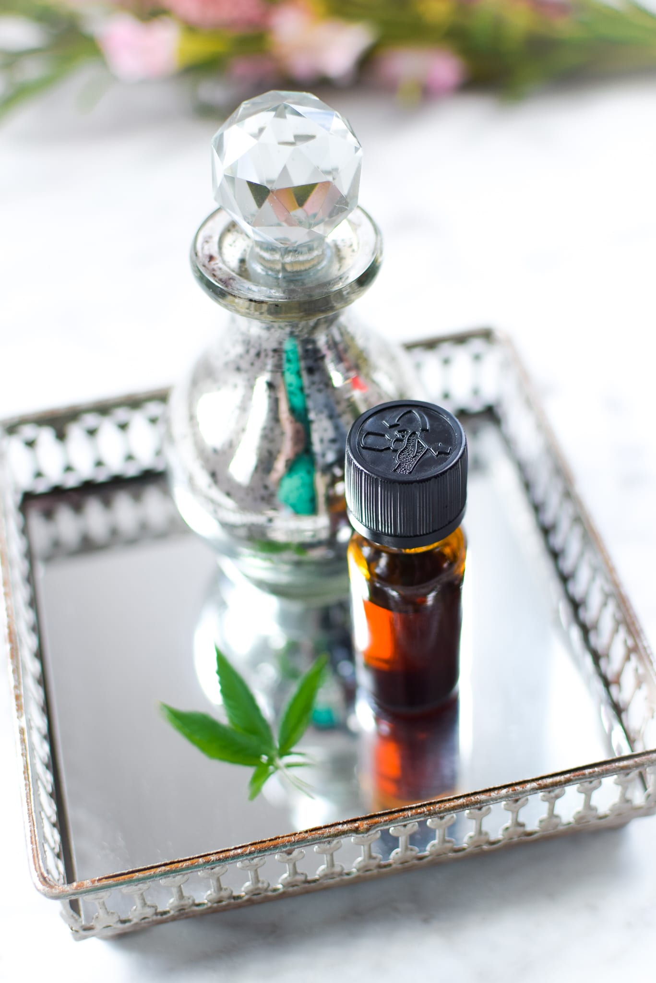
The speckled silver glass near (x=281, y=348) and the black bottle cap near (x=406, y=474) are 4.8 cm apart.
The actual distance between the amber glass bottle near (x=405, y=550) and the crystal stopper near (x=286, y=172) is close to 8.0 cm.
The speckled silver glass lies at roughly 34.7 cm from the camera.
